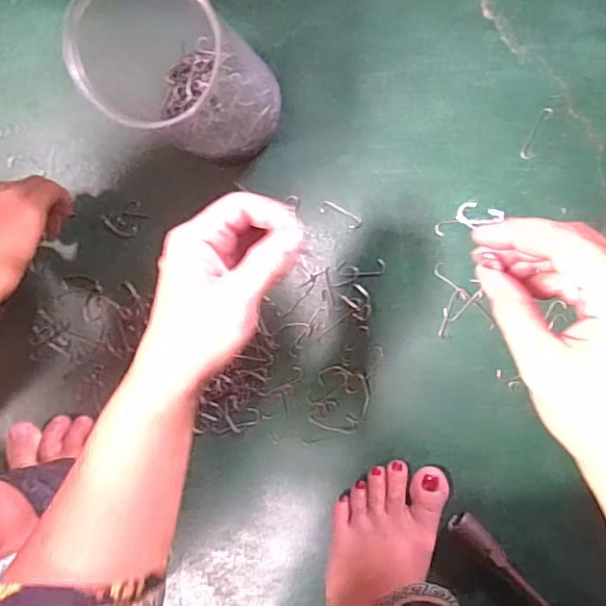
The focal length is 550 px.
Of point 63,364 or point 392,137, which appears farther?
point 63,364

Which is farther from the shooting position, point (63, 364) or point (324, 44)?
point (63, 364)

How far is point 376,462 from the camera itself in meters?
0.47

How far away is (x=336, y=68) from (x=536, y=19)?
0.539 ft

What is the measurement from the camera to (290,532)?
1.623 ft

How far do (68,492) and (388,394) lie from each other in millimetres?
253

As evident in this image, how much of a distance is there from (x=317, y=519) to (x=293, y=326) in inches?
6.80

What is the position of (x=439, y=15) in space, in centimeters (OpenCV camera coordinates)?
(11.2, -23.4, 43.6)

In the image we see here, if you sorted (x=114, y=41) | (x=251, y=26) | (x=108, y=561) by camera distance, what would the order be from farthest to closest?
1. (x=251, y=26)
2. (x=114, y=41)
3. (x=108, y=561)

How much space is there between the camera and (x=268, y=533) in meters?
0.50

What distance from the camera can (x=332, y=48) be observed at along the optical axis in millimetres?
461

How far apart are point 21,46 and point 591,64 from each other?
1.654 feet

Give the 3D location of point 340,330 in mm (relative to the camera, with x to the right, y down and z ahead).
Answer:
(33, 24, 469)

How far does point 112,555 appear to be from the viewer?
288mm

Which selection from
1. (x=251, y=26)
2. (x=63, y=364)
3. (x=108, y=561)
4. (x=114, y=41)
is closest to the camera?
(x=108, y=561)

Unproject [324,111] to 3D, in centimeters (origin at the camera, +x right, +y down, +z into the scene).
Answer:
(2.0, -16.3, 46.7)

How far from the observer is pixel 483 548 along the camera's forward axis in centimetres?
42.8

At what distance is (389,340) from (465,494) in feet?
0.48

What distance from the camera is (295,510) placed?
492 mm

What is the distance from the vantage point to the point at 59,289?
54.6 centimetres

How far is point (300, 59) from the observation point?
18.47 inches

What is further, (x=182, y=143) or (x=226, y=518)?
(x=226, y=518)

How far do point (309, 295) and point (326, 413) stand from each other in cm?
10.3
